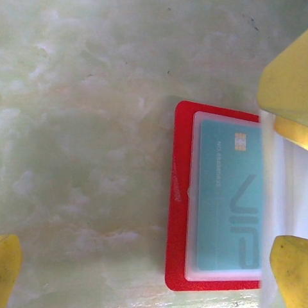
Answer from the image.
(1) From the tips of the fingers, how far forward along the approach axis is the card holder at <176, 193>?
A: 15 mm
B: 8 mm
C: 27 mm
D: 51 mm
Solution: D
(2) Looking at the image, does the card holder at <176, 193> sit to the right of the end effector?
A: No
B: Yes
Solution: B
